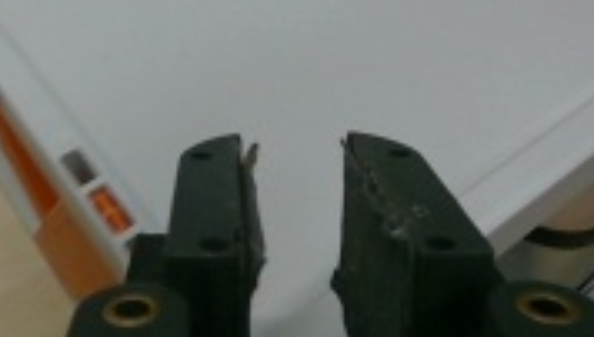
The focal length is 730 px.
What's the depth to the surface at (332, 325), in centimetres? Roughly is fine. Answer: 11 centimetres
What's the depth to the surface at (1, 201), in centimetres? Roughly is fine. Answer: 35 centimetres
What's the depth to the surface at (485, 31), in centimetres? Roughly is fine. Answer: 17 centimetres
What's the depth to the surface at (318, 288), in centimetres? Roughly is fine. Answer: 12 centimetres
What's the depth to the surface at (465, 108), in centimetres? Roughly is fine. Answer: 16 centimetres
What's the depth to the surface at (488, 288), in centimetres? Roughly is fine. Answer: 8 centimetres
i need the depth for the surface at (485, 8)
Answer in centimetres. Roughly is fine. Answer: 18 centimetres
